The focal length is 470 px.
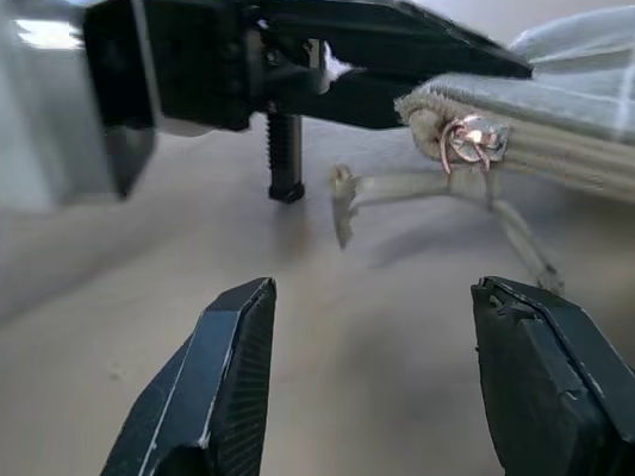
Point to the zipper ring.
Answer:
(469,142)

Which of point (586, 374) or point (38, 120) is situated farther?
point (38, 120)

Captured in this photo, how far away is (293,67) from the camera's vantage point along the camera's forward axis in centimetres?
17.3

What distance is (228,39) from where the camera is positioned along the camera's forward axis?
0.137 m

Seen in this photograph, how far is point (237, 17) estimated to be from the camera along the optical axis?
0.127 meters

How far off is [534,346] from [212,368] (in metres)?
0.046

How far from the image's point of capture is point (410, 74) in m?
0.127

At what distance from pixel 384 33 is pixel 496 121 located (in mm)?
37

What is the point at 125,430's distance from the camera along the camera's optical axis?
61 mm

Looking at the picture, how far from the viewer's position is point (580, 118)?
0.352 ft

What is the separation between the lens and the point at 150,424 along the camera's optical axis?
0.060 meters

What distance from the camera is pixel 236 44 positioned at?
14.0 cm

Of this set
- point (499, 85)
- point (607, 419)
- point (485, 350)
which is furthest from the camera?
point (499, 85)

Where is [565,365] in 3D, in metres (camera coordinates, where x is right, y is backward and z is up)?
(0.034, -0.063, -0.018)

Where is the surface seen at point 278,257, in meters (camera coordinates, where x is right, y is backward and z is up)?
(-0.014, -0.168, -0.007)

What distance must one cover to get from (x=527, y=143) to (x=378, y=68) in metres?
0.044

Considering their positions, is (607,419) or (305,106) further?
(305,106)
